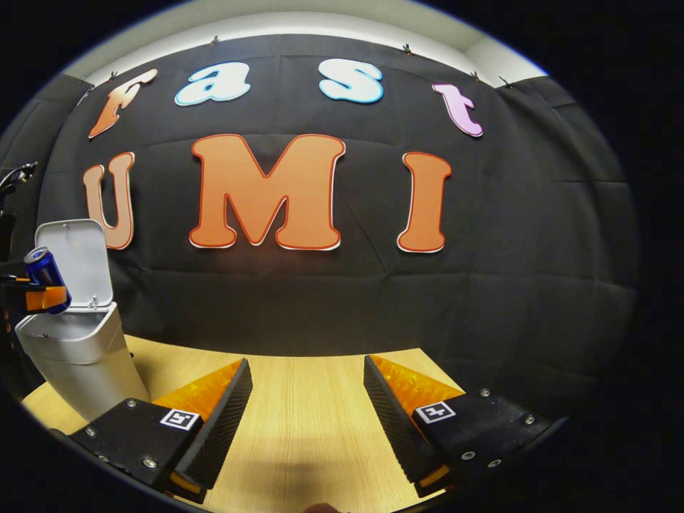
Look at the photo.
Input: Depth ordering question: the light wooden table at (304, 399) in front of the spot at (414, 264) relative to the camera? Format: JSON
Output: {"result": true}
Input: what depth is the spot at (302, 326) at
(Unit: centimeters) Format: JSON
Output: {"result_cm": 58.8}
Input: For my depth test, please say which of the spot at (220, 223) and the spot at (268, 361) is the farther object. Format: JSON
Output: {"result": "spot at (268, 361)"}
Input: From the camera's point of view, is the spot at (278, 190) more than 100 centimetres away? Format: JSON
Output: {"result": false}
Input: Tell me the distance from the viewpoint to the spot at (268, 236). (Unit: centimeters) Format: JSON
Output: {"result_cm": 49.8}
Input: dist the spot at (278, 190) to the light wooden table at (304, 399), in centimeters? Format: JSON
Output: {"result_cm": 55.9}
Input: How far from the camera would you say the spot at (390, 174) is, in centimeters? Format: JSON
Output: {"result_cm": 52.8}
